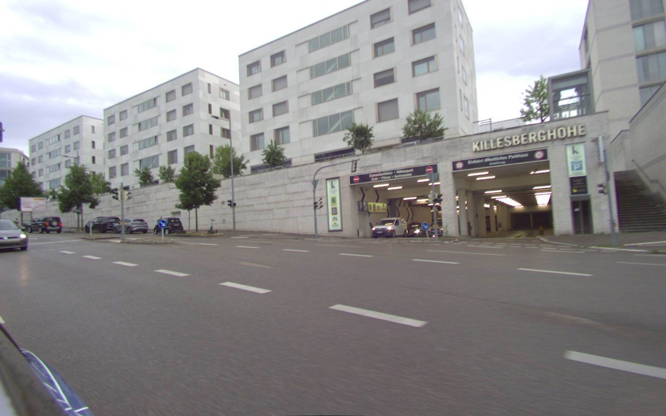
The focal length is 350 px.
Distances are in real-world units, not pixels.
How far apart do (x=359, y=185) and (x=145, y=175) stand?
3290cm

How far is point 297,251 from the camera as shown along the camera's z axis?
13.6 meters

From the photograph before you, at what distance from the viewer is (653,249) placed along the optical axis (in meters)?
13.0

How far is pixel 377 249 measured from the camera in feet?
47.0

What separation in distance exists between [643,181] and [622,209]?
664 cm

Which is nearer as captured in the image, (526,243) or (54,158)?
(526,243)

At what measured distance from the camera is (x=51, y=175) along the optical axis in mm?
72232

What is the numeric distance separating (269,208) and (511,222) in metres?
56.3

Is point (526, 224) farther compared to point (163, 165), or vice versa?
point (526, 224)

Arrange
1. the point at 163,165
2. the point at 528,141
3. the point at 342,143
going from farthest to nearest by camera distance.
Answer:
1. the point at 163,165
2. the point at 342,143
3. the point at 528,141

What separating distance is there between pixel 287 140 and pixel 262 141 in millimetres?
3853

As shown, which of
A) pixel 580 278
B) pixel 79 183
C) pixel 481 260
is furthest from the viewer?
pixel 79 183

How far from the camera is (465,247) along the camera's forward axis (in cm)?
1517

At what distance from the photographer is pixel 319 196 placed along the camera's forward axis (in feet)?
102

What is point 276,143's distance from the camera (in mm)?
40717

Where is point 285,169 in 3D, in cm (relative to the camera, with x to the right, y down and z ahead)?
(-409, -348, 3330)

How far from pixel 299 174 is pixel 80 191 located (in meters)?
28.3

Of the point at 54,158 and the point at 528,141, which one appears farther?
the point at 54,158

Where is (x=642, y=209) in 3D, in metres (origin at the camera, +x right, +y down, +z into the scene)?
(19.42, 0.17, 21.38)

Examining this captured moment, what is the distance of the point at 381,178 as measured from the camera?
2799 cm

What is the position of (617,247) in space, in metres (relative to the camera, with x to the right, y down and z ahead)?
(12.03, 1.63, 14.39)

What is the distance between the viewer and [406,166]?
26.9 meters

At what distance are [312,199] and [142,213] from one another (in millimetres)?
27146
